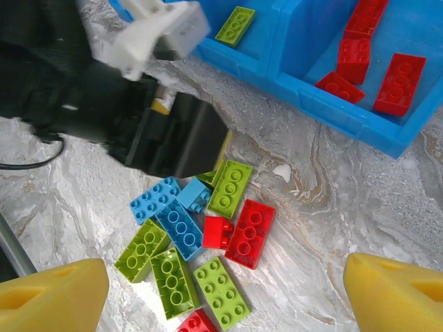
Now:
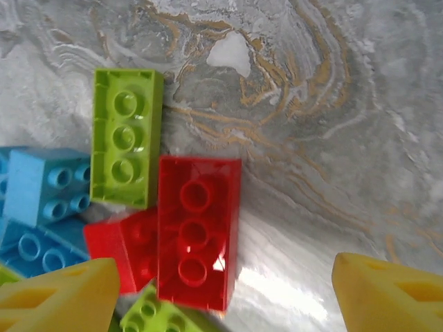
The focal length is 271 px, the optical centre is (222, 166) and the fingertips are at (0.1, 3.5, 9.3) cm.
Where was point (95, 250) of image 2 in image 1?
[208, 225]
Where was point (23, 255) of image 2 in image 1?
[169, 219]
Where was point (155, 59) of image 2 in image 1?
[251, 163]
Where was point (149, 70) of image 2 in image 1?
[250, 167]
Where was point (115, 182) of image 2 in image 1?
[219, 205]
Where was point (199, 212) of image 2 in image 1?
[254, 225]
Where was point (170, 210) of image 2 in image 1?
[242, 221]
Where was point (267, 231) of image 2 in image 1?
[278, 248]
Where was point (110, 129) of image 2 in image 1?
[223, 184]
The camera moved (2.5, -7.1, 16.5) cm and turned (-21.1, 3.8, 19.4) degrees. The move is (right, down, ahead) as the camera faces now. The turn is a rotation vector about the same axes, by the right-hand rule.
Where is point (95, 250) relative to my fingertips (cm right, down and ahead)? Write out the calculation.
In image 1: (208, 225)
Lens distortion: small
Without the rotation = (208, 225) rotated by (21.1, -3.8, -19.4) degrees = (194, 130)
Parallax in y = 130 - 250 = -120 px
Pixels from centre = 130 - 166 = -36 px
Depth = (focal length * move down - pixels from centre * move ahead) / parallax = (271 * (-7.1) - (-36) * 16.5) / (-120) = (-1924.1 - (-594)) / (-120) = -1330.1 / (-120) = 11.1 cm
Right of the camera = (x - centre x) * depth / focal length = (95 - 222) * 11.1 / 271 = -5.2 cm
Down from the camera = (y - centre y) * depth / focal length = (250 - 166) * 11.1 / 271 = 3.4 cm
From the fingertips = (right, down, depth) - fingertips = (-5.2, 3.4, 11.1) - (0.1, 3.5, 9.3) = (-5.3, -0.1, 1.8) cm
Between the fingers? no
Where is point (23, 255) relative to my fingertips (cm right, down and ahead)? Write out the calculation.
In image 1: (169, 219)
Lens distortion: small
Without the rotation = (169, 219) rotated by (21.1, -3.8, -19.4) degrees = (155, 138)
Parallax in x = 155 - 23 = 132 px
Pixels from centre = 155 - 222 = -67 px
Depth = (focal length * move right - pixels from centre * move ahead) / parallax = (271 * 2.5 - (-67) * 16.5) / 132 = (677.5 - (-1105.5)) / 132 = 1783 / 132 = 13.5 cm
Right of the camera = (x - centre x) * depth / focal length = (23 - 222) * 13.5 / 271 = -9.9 cm
Down from the camera = (y - centre y) * depth / focal length = (255 - 166) * 13.5 / 271 = 4.4 cm
From the fingertips = (right, down, depth) - fingertips = (-9.9, 4.4, 13.5) - (0.1, 3.5, 9.3) = (-10.0, 0.9, 4.2) cm
Between the fingers? no
